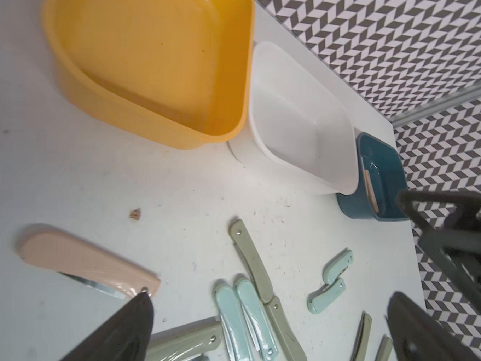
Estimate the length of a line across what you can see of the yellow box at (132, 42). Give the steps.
True span ≈ 20.0 cm
Endpoints: (49, 42), (251, 42)
Span in the image = 251 − 49 = 202 px
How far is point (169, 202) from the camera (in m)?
0.249
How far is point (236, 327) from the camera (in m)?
0.259
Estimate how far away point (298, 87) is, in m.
0.405
